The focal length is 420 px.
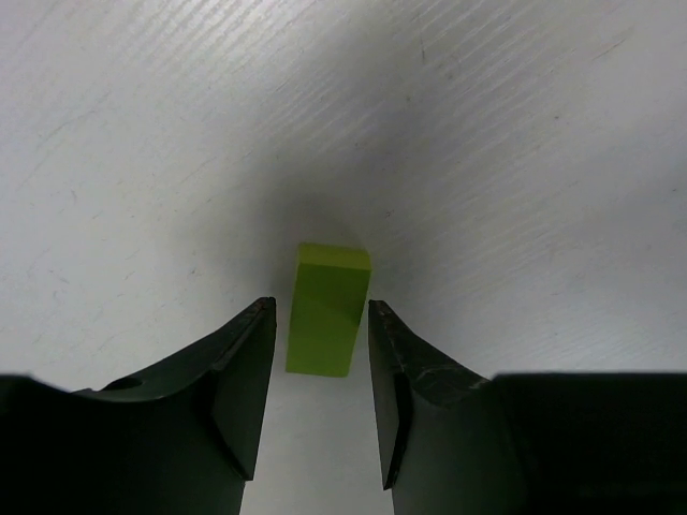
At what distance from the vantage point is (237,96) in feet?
0.39

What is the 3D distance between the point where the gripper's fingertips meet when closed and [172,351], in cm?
6.6

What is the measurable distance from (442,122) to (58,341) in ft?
0.54

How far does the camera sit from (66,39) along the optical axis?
11.2cm

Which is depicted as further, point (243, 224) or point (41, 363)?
point (41, 363)

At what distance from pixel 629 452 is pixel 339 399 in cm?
15.9

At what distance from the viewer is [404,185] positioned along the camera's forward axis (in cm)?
13.3

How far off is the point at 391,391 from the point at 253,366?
4.4 cm

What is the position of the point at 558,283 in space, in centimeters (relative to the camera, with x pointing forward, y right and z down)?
(15.2, 8.1, 0.8)

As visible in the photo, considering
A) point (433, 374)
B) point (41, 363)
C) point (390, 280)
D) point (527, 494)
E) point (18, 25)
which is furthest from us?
point (41, 363)

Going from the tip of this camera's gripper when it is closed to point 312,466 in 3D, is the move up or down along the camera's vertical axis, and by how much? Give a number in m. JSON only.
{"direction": "down", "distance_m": 0.084}

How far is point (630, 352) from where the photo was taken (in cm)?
16.9

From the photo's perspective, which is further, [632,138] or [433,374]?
[632,138]

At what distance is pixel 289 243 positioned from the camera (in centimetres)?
14.4

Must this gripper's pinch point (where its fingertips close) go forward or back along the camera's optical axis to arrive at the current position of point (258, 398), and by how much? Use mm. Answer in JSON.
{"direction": "back", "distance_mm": 31}

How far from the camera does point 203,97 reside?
12.0 cm

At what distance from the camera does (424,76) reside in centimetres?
11.7

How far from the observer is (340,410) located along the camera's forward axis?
186mm

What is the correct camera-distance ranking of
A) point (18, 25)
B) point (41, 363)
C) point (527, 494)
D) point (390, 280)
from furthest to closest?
point (41, 363) → point (390, 280) → point (18, 25) → point (527, 494)

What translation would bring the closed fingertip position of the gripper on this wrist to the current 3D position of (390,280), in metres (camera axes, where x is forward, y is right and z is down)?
(0.002, 0.025, -0.010)

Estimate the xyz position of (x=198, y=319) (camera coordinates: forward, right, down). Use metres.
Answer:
(0.160, -0.052, 0.022)

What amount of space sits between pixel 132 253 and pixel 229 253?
0.03 m

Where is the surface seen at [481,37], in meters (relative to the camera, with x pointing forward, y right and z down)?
(0.112, 0.039, -0.060)

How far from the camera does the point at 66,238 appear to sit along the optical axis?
5.61 inches

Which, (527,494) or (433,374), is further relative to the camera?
(433,374)

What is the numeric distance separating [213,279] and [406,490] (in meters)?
0.10
